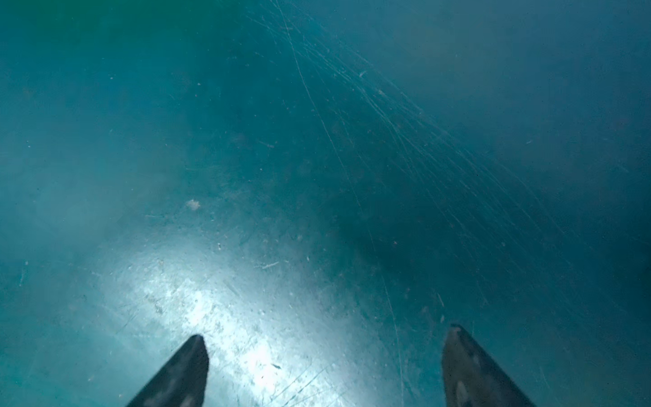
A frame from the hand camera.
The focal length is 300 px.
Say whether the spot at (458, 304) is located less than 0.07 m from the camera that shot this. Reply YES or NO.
NO
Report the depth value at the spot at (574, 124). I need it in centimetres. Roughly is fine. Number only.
17
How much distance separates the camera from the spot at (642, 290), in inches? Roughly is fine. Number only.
7
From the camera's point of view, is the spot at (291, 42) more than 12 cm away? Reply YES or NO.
YES
